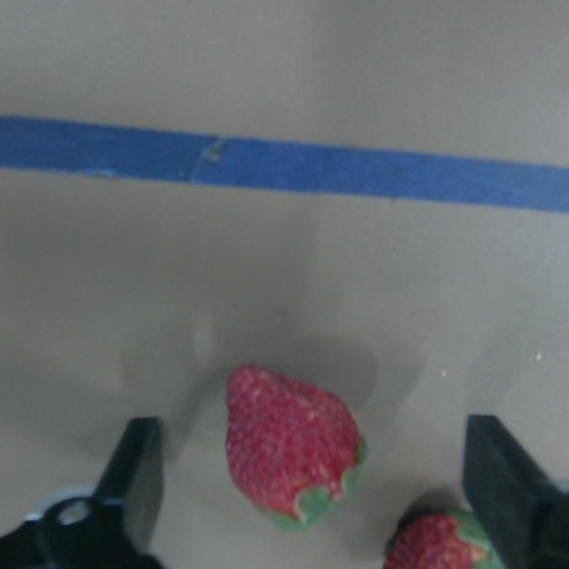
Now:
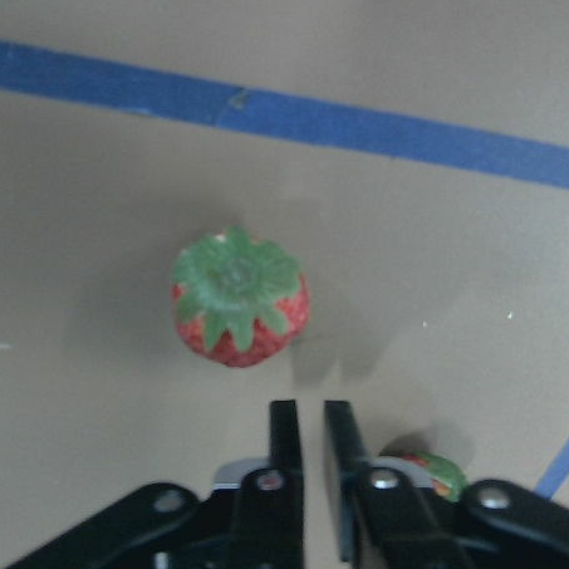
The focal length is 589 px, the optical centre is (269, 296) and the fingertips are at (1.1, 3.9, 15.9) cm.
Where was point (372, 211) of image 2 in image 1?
[376, 258]
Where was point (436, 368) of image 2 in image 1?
[461, 418]
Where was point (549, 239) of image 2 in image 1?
out of view
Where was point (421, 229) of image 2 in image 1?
[433, 273]
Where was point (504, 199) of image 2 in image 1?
[523, 233]
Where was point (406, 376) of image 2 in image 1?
[428, 429]
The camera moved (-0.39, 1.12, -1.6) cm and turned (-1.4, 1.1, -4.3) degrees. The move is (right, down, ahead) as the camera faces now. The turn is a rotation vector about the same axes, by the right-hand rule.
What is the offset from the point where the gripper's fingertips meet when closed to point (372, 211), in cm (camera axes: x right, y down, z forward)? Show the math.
Same point in image 1: (376, 258)
Lens distortion: small
With the camera's turn undone = (376, 258) rotated by (1.4, -1.1, 4.3) degrees = (368, 251)
Disparity in y = 251 − 211 = 40 px
Pixels from centre = 251 − 296 = -45 px
Depth = (focal length × move down − pixels from centre × move ahead) / disparity = (589 × 1.12 − (-45) × (-1.6)) / 40 = (659.68 − 72) / 40 = 587.68 / 40 = 14.7 cm
Right of the camera = (x − centre x) × depth / focal length = (372 − 269) × 14.7 / 589 = 2.6 cm
Down from the camera = (y − centre y) × depth / focal length = (211 − 296) × 14.7 / 589 = -2.1 cm
From the fingertips = (right, down, depth) − fingertips = (2.6, -2.1, 14.7) − (1.1, 3.9, 15.9) = (1.5, -6.0, -1.2) cm
Would the fingertips close on that exact spot? no
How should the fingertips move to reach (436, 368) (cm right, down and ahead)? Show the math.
Same point in image 1: (461, 418)
Lens distortion: small
With the camera's turn undone = (461, 418) rotated by (1.4, -1.1, 4.3) degrees = (439, 416)
Disparity in y = 416 − 368 = 48 px
Pixels from centre = 416 − 296 = 120 px
Depth = (focal length × move down − pixels from centre × move ahead) / disparity = (589 × 1.12 − 120 × (-1.6)) / 48 = (659.68 − (-192)) / 48 = 851.68 / 48 = 17.7 cm
Right of the camera = (x − centre x) × depth / focal length = (436 − 269) × 17.7 / 589 = 5.0 cm
Down from the camera = (y − centre y) × depth / focal length = (368 − 296) × 17.7 / 589 = 2.2 cm
From the fingertips = (right, down, depth) − fingertips = (5.0, 2.2, 17.7) − (1.1, 3.9, 15.9) = (3.9, -1.7, 1.8) cm
Would the fingertips close on that exact spot? no
